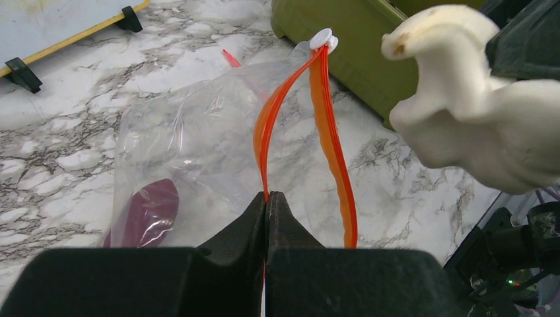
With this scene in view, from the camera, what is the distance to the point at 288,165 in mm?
403

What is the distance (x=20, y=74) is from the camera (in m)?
0.291

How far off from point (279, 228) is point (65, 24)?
0.385m

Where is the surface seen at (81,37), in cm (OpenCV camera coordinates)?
(-24.1, -15.0, 33.9)

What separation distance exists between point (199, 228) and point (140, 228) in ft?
0.198

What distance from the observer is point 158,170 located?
0.333 m

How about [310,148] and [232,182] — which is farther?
[310,148]

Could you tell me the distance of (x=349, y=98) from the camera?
0.509 meters

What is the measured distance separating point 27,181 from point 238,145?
224mm

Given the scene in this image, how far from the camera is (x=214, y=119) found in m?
0.390

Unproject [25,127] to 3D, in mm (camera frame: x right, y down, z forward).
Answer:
(-273, -37, 300)

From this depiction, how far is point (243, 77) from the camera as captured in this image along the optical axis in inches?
17.22

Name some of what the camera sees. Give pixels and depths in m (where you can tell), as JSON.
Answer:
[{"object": "red-orange zipper", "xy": [333, 146]}, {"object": "clear zip-top bag", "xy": [192, 132]}, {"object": "mushroom", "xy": [475, 112], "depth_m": 0.105}, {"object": "thin red stick", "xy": [232, 59], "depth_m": 0.442}]

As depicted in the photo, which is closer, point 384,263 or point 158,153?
point 384,263

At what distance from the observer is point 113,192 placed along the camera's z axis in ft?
1.003

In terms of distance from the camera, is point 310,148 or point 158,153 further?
point 310,148

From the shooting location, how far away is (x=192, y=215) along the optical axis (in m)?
0.326

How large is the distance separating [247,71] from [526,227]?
0.483m
